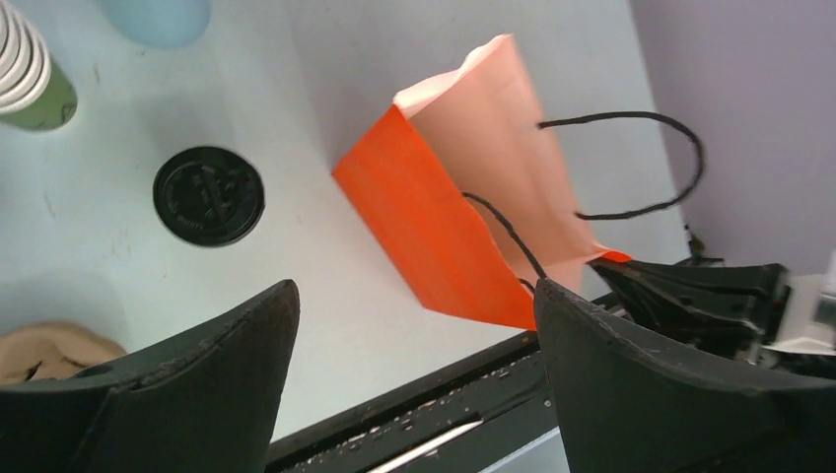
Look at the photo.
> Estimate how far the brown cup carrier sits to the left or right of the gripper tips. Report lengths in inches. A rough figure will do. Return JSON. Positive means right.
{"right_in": -13}
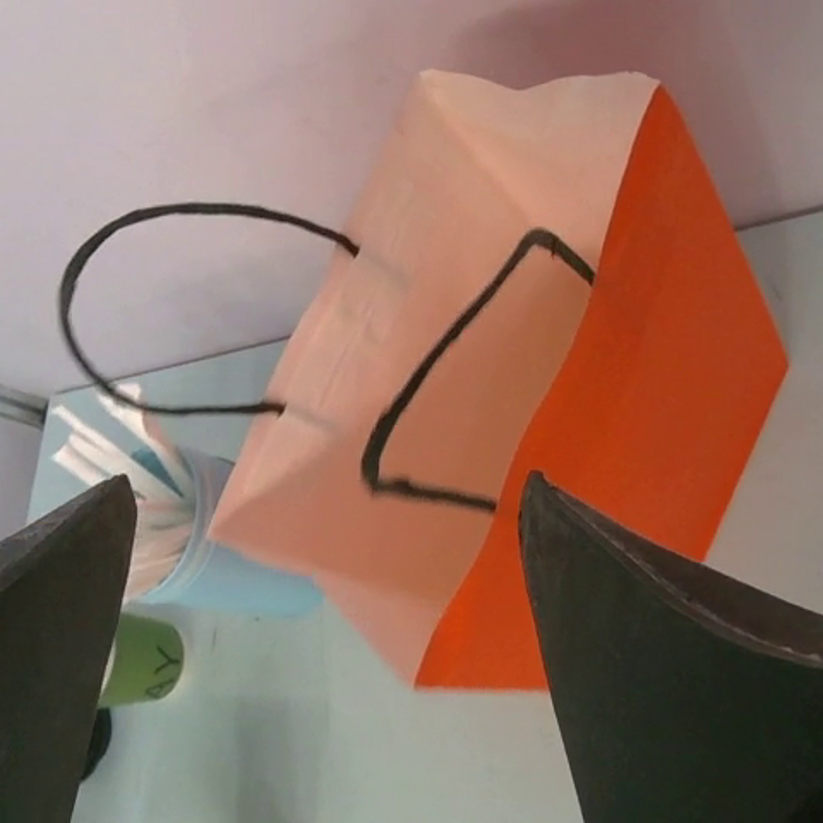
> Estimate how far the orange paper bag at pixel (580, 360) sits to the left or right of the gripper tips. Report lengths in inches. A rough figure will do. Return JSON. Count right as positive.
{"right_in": 3}
